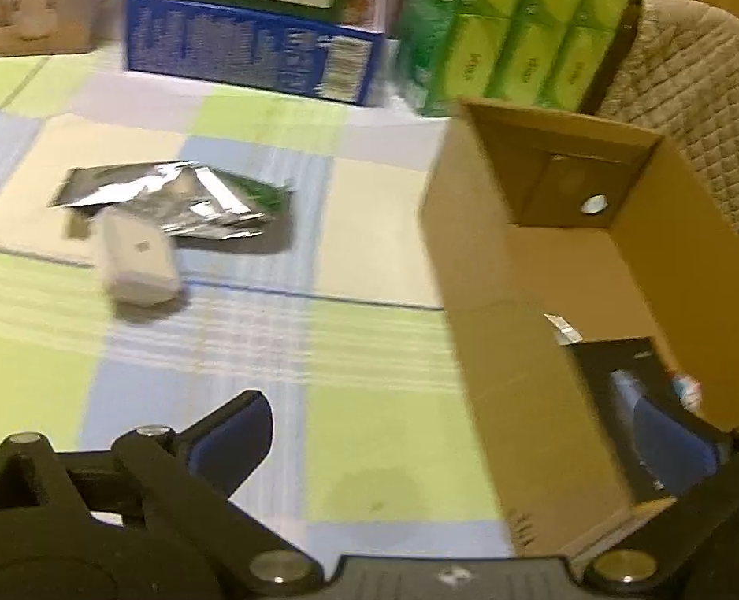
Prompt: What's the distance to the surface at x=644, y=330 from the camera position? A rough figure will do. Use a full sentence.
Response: From where the picture was taken, the surface at x=644, y=330 is about 48 centimetres away.

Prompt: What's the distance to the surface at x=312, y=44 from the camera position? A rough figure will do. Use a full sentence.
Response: From where the picture was taken, the surface at x=312, y=44 is about 55 centimetres away.

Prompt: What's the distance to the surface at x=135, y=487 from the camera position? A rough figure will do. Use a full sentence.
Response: From where the picture was taken, the surface at x=135, y=487 is about 9 centimetres away.

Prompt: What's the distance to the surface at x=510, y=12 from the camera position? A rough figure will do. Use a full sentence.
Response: From where the picture was taken, the surface at x=510, y=12 is about 55 centimetres away.

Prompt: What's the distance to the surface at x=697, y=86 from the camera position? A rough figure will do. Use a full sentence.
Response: From where the picture was taken, the surface at x=697, y=86 is about 71 centimetres away.

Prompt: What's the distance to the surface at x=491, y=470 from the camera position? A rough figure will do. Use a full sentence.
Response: From where the picture was taken, the surface at x=491, y=470 is about 36 centimetres away.

